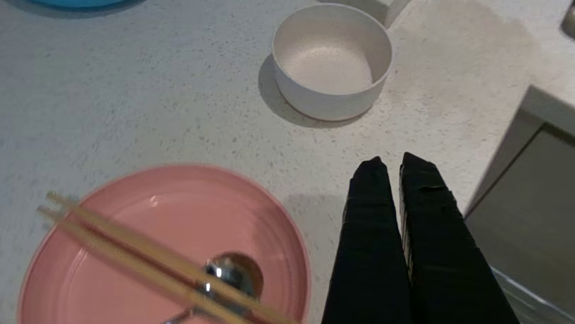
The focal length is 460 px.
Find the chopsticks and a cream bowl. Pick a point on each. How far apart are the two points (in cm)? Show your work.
Chopsticks: at (174, 279), depth ≈ 35.0 cm
Cream bowl: at (330, 61), depth ≈ 48.9 cm
Gap in the image plane ≈ 23.8 cm
Depth gap = 48.9 - 35.0 = 13.9 cm
Straight-line distance = sqrt(gap in the image plane^2 + depth gap^2) = sqrt(23.8^2 + 13.9^2) = 27.6 cm
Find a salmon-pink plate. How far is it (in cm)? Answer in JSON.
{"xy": [101, 301], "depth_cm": 33.9}
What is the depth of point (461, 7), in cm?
56.4
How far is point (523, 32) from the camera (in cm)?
55.5
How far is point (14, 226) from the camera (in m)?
0.371
